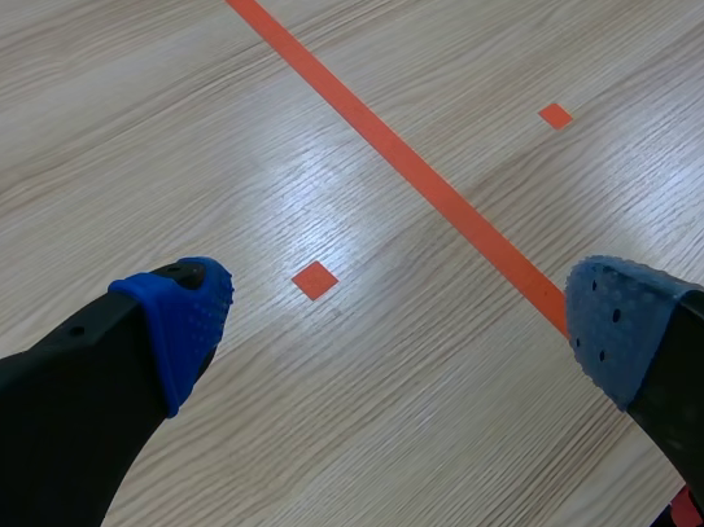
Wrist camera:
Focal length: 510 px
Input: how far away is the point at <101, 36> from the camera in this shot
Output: I'd estimate 0.386 m.
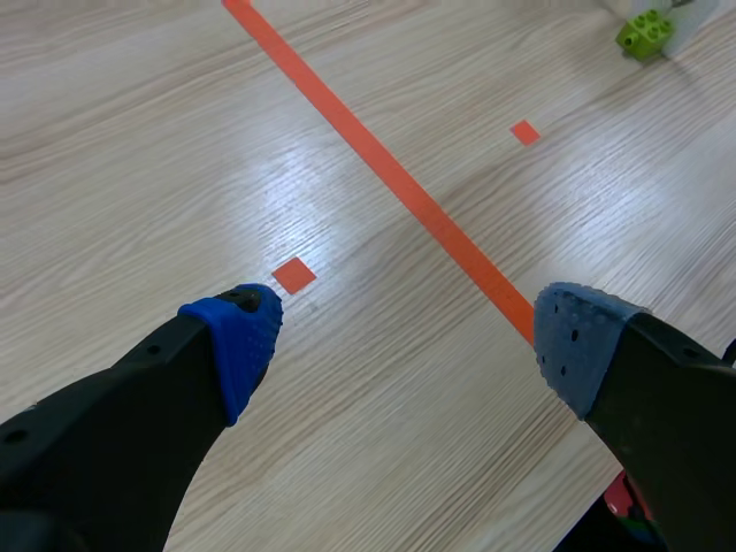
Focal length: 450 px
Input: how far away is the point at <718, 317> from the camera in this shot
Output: I'd estimate 0.304 m.
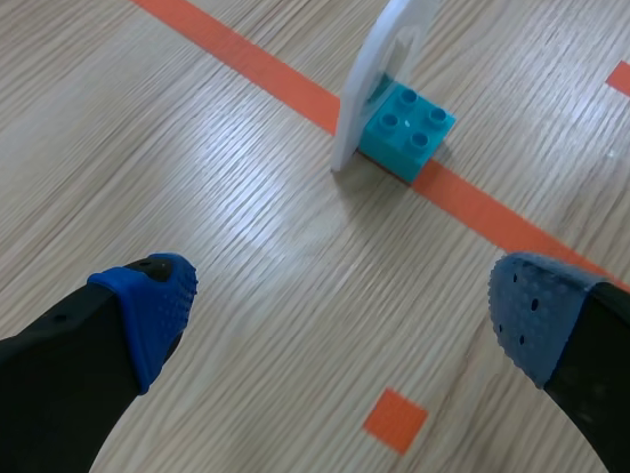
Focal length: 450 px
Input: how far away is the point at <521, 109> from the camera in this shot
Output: I'd estimate 0.231 m.
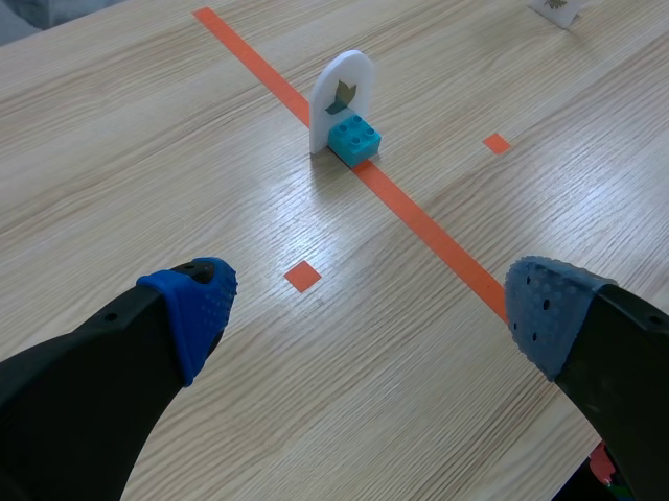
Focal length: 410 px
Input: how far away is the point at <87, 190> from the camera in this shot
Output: I'd estimate 0.329 m.
